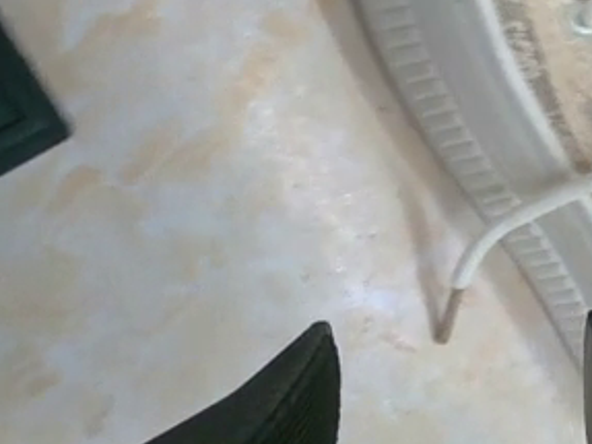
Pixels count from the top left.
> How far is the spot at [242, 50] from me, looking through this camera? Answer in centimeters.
23.3
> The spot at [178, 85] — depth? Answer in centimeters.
22.7
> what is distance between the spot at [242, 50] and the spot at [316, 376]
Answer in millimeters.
133
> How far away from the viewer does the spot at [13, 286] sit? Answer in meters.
0.214
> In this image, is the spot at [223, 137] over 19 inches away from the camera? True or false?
False
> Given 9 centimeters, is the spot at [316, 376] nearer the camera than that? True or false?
False
